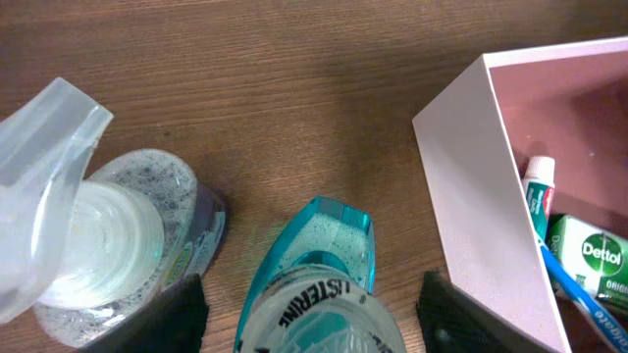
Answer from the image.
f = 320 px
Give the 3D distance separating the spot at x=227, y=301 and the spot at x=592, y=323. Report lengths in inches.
I'd say 9.2 inches.
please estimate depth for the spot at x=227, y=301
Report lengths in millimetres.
I'd say 218 millimetres.
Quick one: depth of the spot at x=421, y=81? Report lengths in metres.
I'd estimate 0.266 metres.
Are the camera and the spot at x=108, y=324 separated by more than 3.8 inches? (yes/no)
yes
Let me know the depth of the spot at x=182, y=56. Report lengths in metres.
About 0.252 metres.
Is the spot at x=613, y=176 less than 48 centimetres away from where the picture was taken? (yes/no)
yes
